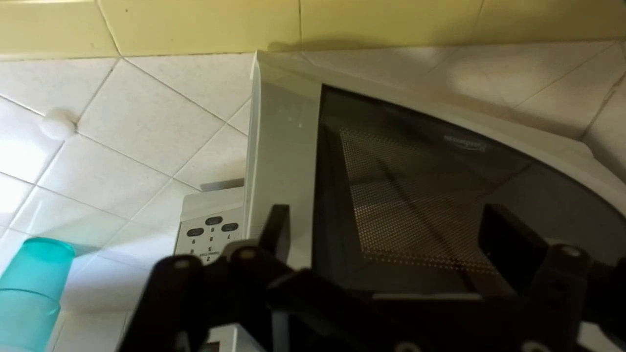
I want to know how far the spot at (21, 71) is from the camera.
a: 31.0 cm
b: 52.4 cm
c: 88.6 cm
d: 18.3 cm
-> a
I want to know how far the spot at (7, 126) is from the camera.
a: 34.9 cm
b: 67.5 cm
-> a
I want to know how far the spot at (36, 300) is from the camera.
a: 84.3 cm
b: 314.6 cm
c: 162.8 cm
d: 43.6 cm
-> d
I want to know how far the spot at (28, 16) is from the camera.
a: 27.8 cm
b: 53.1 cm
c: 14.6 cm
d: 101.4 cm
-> a
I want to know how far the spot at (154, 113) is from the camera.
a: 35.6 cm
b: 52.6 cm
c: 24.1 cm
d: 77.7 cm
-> a
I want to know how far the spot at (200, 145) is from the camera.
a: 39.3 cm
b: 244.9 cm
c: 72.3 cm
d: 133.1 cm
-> a
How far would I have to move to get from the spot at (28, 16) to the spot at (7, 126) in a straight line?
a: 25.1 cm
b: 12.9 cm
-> b
